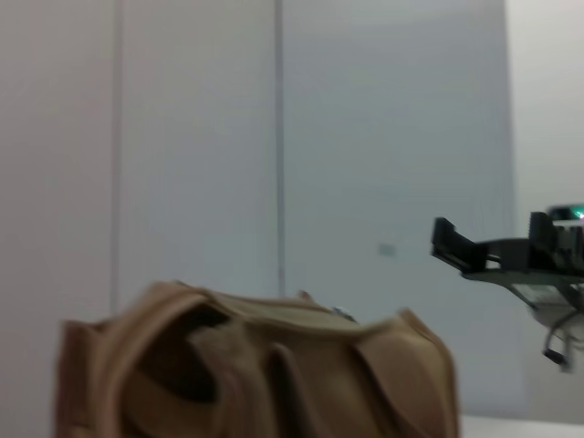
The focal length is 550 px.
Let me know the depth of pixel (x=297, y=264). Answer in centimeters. Roughly 98.8 centimeters.
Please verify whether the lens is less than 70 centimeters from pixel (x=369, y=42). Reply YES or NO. NO
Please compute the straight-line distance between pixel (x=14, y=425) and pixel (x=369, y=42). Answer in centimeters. Looks like 76.6 centimeters.
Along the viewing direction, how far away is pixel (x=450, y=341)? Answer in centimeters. Looks like 87.9 centimeters.
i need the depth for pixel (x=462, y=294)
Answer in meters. It's roughly 0.876 meters from the lens.
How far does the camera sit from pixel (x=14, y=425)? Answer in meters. Looks like 0.528 meters.
